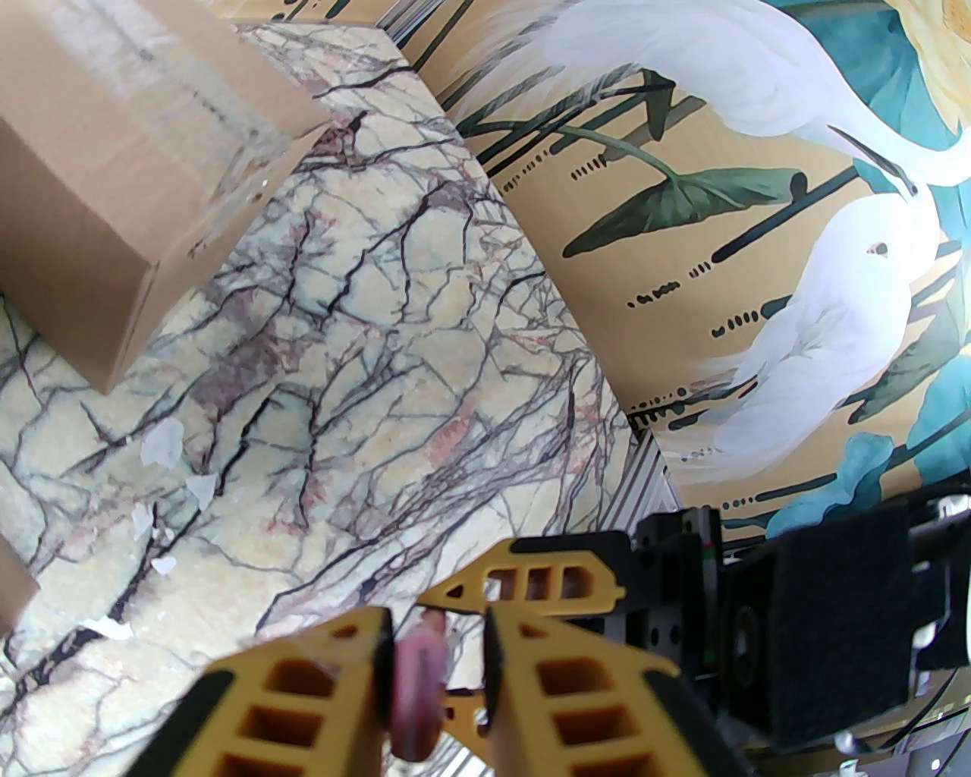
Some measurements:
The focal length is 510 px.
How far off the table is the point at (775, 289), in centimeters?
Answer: 26.2 centimeters
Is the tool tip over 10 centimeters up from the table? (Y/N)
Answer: Y
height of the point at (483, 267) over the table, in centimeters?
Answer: 0.0 centimeters
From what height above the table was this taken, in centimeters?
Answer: 31.5 centimeters
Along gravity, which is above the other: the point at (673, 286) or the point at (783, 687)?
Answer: the point at (783, 687)
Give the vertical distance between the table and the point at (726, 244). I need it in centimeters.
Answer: 22.4 centimeters
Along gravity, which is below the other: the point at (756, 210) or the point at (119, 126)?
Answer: the point at (119, 126)
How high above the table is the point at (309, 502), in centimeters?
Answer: 0.0 centimeters
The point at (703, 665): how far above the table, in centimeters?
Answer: 26.1 centimeters
